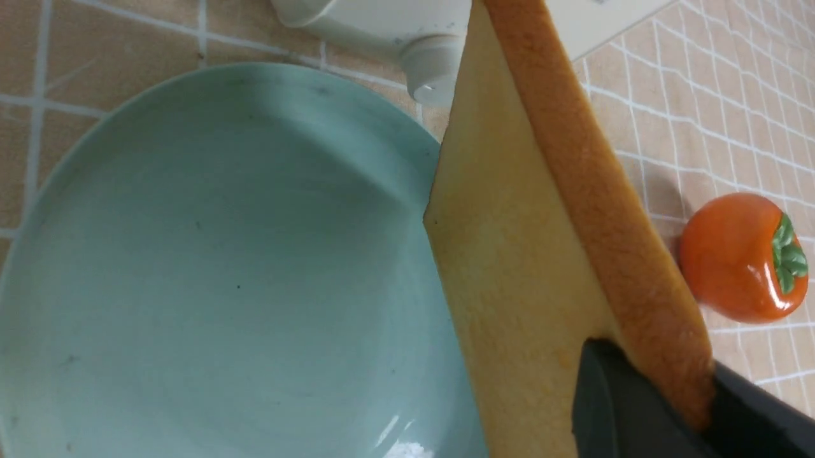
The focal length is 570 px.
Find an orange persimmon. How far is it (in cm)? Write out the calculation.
Location: (742, 259)
Endpoints: (716, 198), (767, 321)
Apparent span = sqrt((767 - 716)^2 + (321 - 198)^2) = 133 px
Actual span ≈ 8.7 cm
Distance from the camera = focal length * actual span / apparent span = 570 * 8.7 / 133 = 37.3 cm
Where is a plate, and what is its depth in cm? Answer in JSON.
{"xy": [227, 326], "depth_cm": 19.0}
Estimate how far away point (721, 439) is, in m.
0.088
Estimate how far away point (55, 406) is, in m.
0.158
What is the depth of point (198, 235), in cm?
19.0
